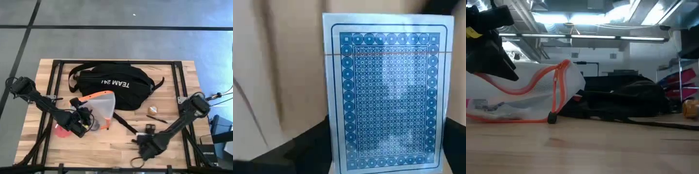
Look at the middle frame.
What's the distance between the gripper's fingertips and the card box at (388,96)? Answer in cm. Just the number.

2.8

